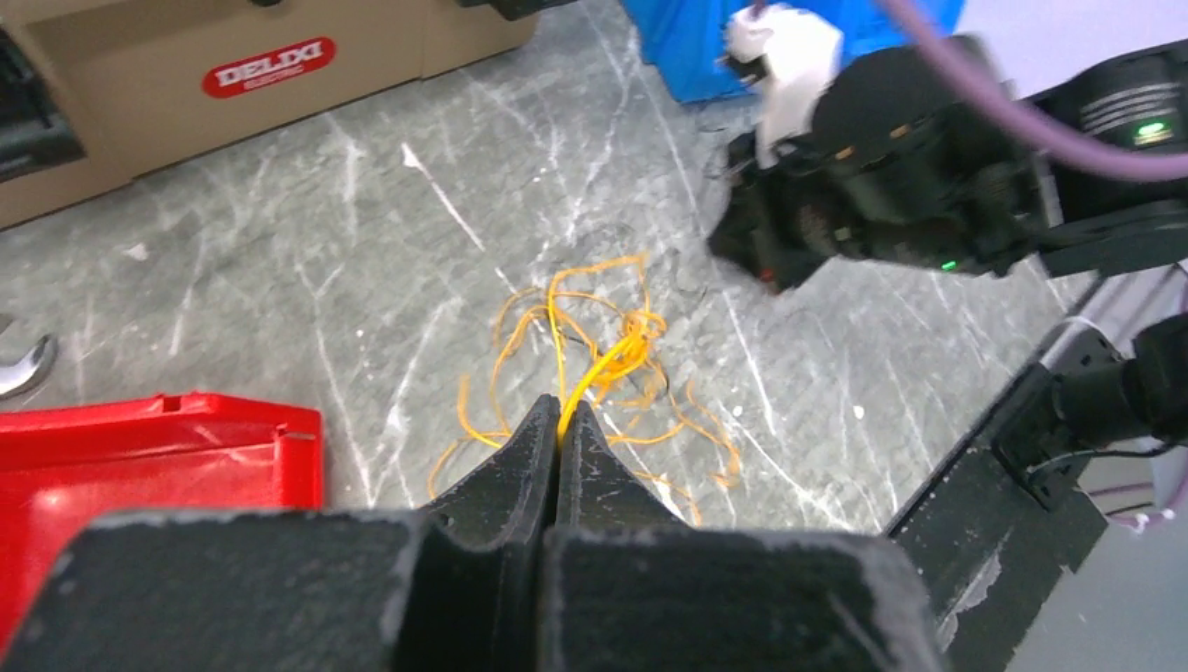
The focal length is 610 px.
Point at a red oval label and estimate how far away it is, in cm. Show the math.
Pixel: (290, 62)
Opposite edges: (204, 87), (336, 49)
Size in pixels = √((336 - 204)² + (87 - 49)²) = 137 px
Real size ≈ 7.8 cm
Distance = focal length · real size / size in pixels = 610 · 7.8 / 137 = 34.7 cm
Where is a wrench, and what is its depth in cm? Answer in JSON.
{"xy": [38, 357], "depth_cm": 32.1}
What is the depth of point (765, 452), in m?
0.43
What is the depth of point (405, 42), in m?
0.40
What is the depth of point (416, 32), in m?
0.40
